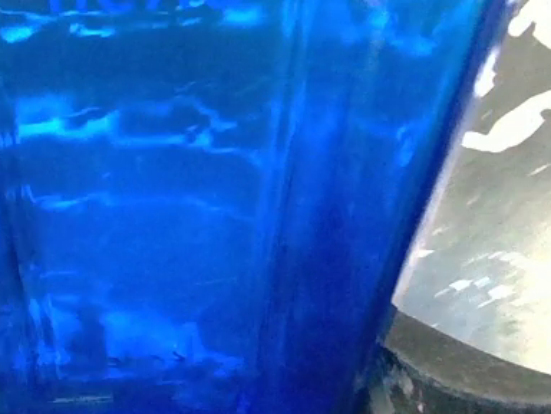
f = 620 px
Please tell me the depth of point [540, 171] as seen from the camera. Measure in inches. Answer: Roughly 9.9 inches.
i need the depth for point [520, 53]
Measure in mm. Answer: Depth: 263 millimetres.
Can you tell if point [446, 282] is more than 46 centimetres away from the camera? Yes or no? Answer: No
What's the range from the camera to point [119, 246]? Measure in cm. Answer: Somewhere near 6.9 centimetres.
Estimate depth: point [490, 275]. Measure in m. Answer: Its depth is about 0.246 metres.
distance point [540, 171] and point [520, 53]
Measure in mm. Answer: Roughly 49 millimetres.
